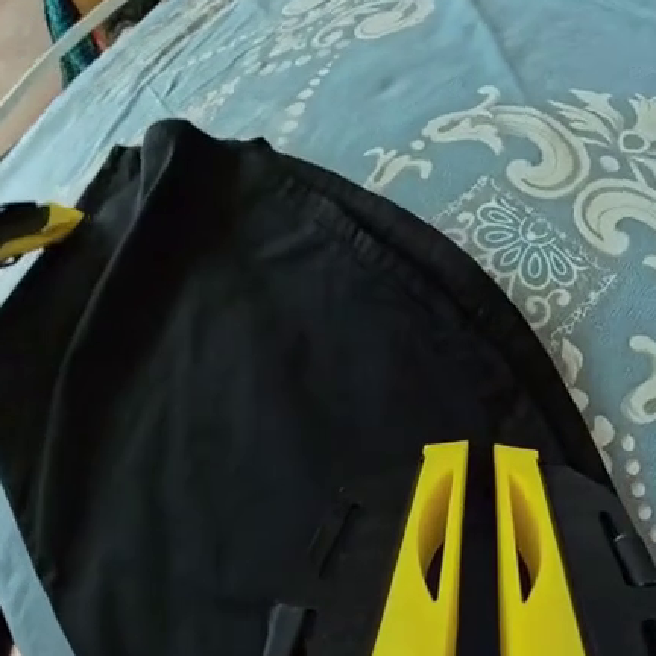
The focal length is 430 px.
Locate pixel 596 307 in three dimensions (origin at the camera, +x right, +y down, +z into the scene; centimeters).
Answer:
(17.9, -2.4, 25.9)

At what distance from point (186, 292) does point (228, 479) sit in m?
0.18

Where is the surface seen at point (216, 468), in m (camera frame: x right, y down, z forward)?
(-0.088, 0.098, 0.314)

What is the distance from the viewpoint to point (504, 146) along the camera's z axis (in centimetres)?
35.0

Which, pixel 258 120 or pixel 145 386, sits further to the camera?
pixel 258 120

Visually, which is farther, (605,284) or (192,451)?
(192,451)

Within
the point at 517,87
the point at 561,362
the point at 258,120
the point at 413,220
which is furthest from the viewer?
the point at 258,120

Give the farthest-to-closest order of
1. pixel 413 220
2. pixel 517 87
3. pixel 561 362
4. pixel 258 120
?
pixel 258 120, pixel 517 87, pixel 413 220, pixel 561 362

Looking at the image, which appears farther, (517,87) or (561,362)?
(517,87)

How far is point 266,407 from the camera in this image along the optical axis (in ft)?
1.03

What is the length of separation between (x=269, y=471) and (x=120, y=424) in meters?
0.17

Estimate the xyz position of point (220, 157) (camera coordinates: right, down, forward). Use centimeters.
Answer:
(-11.5, -17.4, 44.1)

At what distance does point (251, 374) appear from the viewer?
0.34 metres

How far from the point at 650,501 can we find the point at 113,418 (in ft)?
1.44

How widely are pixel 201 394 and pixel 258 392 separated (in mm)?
58

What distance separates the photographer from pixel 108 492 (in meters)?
0.36

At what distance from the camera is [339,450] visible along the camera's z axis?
0.899 ft

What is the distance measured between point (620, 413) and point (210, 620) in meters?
0.32

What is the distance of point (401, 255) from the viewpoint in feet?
1.01

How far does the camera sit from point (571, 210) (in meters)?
0.30

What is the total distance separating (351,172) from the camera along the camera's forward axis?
40.1 centimetres

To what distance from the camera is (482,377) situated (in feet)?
0.82

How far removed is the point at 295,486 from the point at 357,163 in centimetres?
28.9
